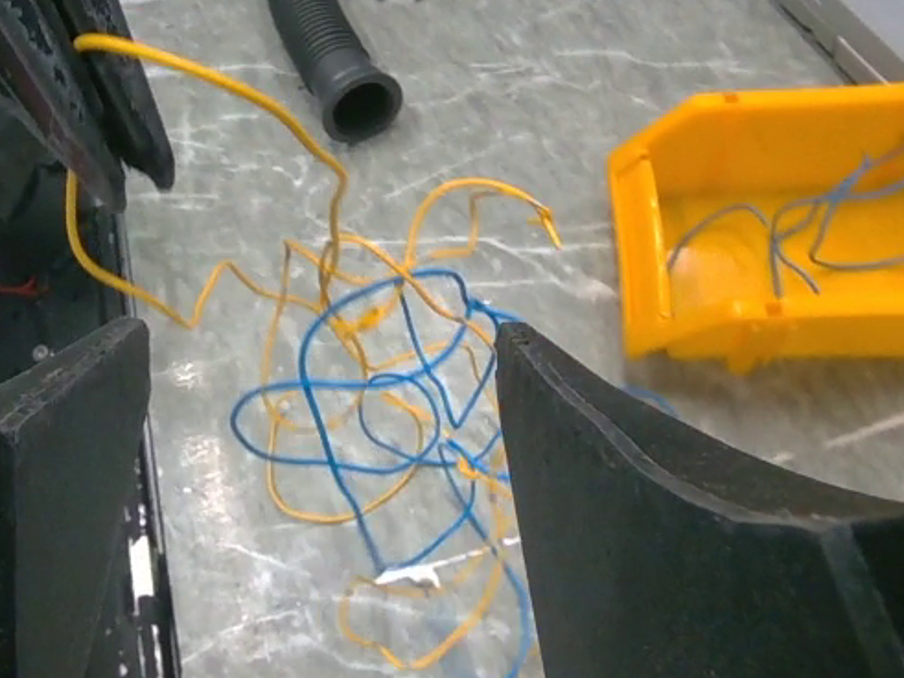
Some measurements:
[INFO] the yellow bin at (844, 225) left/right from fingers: Right by 27.2cm
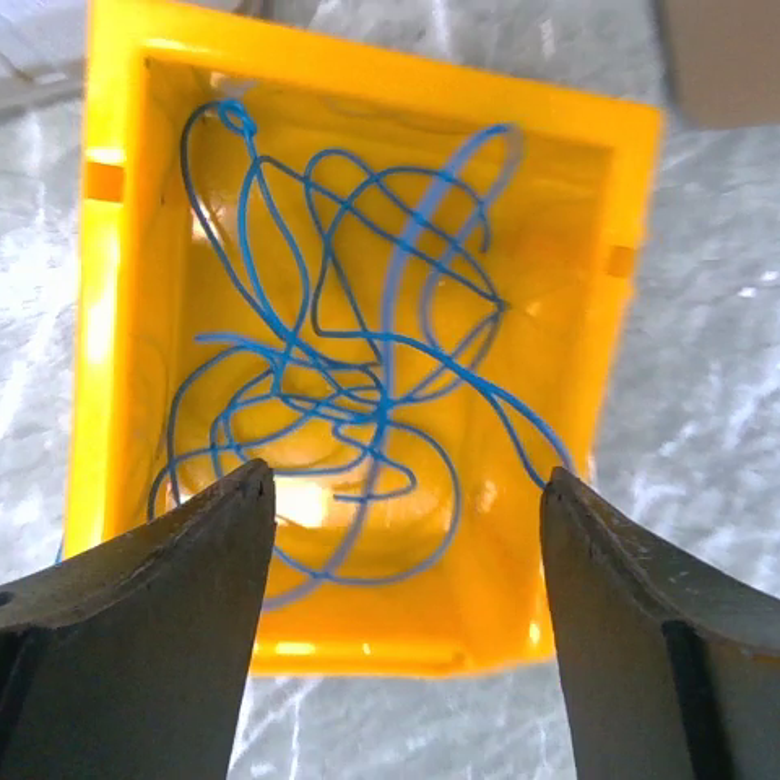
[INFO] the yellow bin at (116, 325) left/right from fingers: Left by 5.9cm
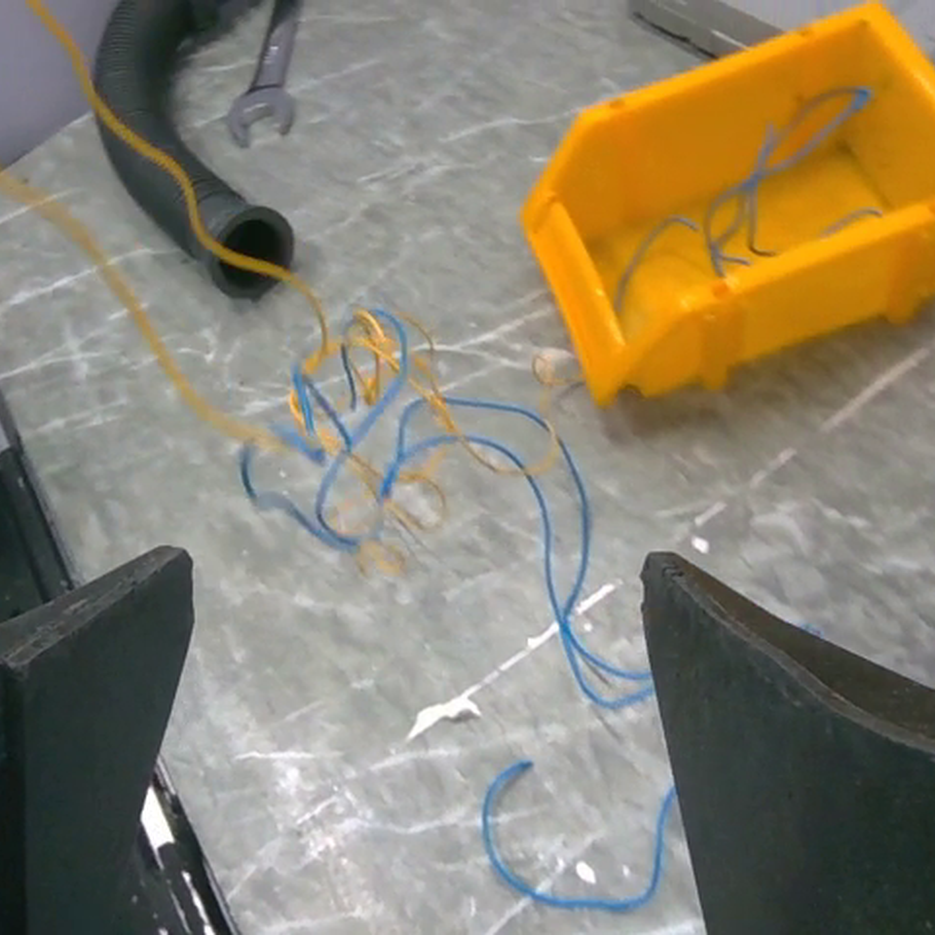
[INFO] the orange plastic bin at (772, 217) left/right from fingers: Right by 17.0cm
